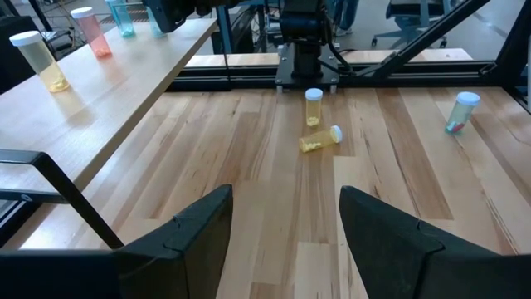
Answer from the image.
[request] Would a leftward sideways sweep of the gripper, in the camera's view, be the direction that could clip the yellow bottle at (314, 92)?
[reply] no
[request] If columns are counted from the image's right edge, is the yellow bottle at (314, 92)'s column number minus the cap at (467, 98)'s negative or positive?
[reply] positive
